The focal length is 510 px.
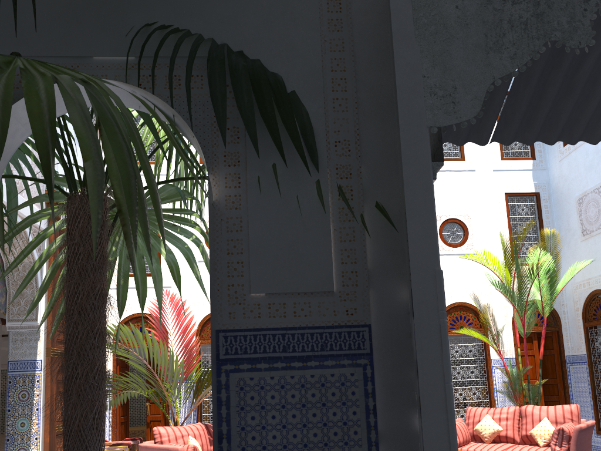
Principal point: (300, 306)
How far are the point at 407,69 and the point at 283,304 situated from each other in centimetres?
74

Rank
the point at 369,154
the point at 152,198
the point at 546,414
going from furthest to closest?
the point at 546,414, the point at 369,154, the point at 152,198

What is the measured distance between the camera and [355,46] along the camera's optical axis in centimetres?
173

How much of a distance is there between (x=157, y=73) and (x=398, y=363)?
1.19 metres

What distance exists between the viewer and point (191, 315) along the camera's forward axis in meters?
6.14

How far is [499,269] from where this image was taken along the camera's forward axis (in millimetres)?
6062

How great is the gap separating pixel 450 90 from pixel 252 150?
613 mm

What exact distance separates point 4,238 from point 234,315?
57.6 inches

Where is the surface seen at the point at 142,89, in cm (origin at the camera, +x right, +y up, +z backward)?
(-45, 62, -148)

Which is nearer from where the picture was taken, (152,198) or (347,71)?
(152,198)

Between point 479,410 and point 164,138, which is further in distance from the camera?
point 479,410

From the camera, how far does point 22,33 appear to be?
1.63 m

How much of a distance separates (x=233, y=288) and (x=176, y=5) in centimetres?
95

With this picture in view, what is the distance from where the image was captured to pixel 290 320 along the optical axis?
1.56 m

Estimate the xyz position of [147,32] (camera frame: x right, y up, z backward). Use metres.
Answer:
(-0.49, 0.88, -1.66)

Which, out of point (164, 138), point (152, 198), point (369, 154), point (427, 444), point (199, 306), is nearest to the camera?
point (427, 444)

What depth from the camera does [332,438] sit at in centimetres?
152

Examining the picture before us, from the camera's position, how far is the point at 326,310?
1575mm

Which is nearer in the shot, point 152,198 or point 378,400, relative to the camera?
point 152,198

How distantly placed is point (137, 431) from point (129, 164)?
6906 millimetres

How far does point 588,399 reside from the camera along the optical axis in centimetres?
608

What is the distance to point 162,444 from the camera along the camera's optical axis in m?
4.35

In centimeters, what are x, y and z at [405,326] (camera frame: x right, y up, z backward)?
(33, -6, -160)
